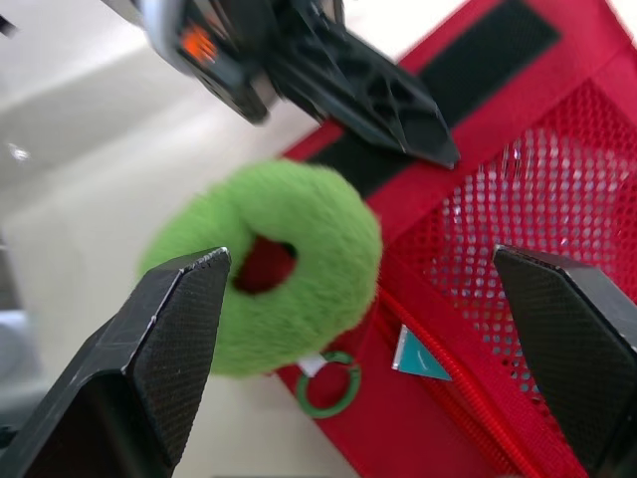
Give me the range from the camera to the point at (447,174). Answer: 14.3 cm.
Give me the range from the camera to the point at (265,108). Answer: 15.9 cm.
Give me the range from the camera to the point at (481,434). Answer: 13.8 cm.
Give me the range from the camera to the point at (218,464). Answer: 13.7 cm.
